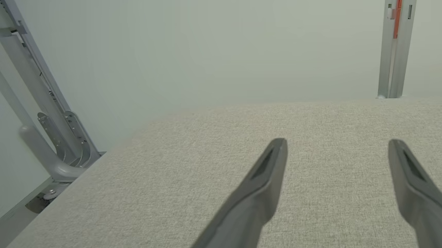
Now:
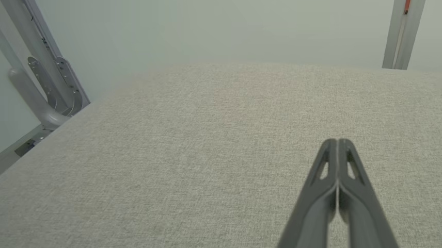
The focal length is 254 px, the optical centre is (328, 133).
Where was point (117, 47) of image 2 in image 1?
[123, 97]
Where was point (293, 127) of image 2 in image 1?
[293, 169]
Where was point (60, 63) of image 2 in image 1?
[68, 116]
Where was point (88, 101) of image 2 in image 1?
[96, 151]
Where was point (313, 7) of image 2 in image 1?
[306, 45]
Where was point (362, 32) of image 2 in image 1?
[355, 63]
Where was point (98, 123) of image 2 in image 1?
[108, 179]
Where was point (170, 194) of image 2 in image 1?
[179, 247]
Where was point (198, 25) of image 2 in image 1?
[199, 71]
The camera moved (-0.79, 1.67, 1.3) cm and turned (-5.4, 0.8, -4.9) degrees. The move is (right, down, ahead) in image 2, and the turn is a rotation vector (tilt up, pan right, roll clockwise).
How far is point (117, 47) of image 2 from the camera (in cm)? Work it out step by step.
Match in image 1: (123, 97)
Lens distortion: too large to triangulate
Estimated depth ≈ 72.2 cm
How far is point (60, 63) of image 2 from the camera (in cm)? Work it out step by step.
Match in image 1: (68, 116)
Lens distortion: too large to triangulate
Estimated depth ≈ 73.6 cm
